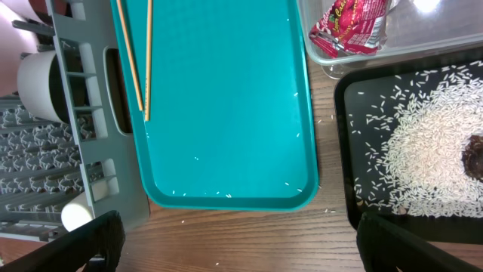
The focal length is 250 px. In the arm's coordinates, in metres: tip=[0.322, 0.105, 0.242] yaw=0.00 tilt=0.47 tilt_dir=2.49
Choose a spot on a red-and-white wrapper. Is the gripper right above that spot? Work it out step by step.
Red-and-white wrapper: at (348, 31)
Spot straight below the gripper: (310, 137)
Gap right in the picture ~ 0.036 m
Gap up in the picture ~ 0.107 m
Picture right, in the arm's axes = (cos(yaw), sin(yaw)) = (cos(0.00), sin(0.00)) = (1.000, 0.000)
Picture up, in the arm's axes = (-sin(yaw), cos(yaw)) = (0.000, 1.000)
Move = gap right * picture right + gap up * picture up = 0.036 * (1.000, 0.000) + 0.107 * (0.000, 1.000) = (0.036, 0.107) m
Target = tip + move = (0.322, 0.105) + (0.036, 0.107) = (0.358, 0.212) m
Length of the move = sqrt(0.036**2 + 0.107**2) = 0.113 m
Lined up (within 0.02 m)? 0.113 >= 0.02, so no
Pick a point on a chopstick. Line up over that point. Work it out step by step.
Chopstick: at (123, 22)
Spot straight below the gripper: (310, 137)
Gap right in the picture ~ -0.306 m
Gap up in the picture ~ 0.172 m
Picture right, in the arm's axes = (cos(yaw), sin(yaw)) = (cos(0.00), sin(0.00)) = (1.000, 0.000)
Picture up, in the arm's axes = (-sin(yaw), cos(yaw)) = (0.000, 1.000)
Move = gap right * picture right + gap up * picture up = -0.306 * (1.000, 0.000) + 0.172 * (0.000, 1.000) = (-0.306, 0.172) m
Target = tip + move = (0.322, 0.105) + (-0.306, 0.172) = (0.016, 0.277) m
Length of the move = sqrt((-0.306)**2 + 0.172**2) = 0.351 m
Lined up before moving (within 0.02 m)? 0.351 >= 0.02, so no
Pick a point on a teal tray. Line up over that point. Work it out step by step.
Teal tray: at (225, 140)
Spot straight below the gripper: (310, 137)
Gap right in the picture ~ -0.126 m
Gap up in the picture ~ -0.014 m
Picture right, in the arm's axes = (cos(yaw), sin(yaw)) = (cos(0.00), sin(0.00)) = (1.000, 0.000)
Picture up, in the arm's axes = (-sin(yaw), cos(yaw)) = (0.000, 1.000)
Move = gap right * picture right + gap up * picture up = -0.126 * (1.000, 0.000) + (-0.014) * (0.000, 1.000) = (-0.126, -0.014) m
Target = tip + move = (0.322, 0.105) + (-0.126, -0.014) = (0.196, 0.091) m
Length of the move = sqrt((-0.126)**2 + (-0.014)**2) = 0.127 m
Lined up before moving (within 0.02 m)? 0.127 >= 0.02, so no
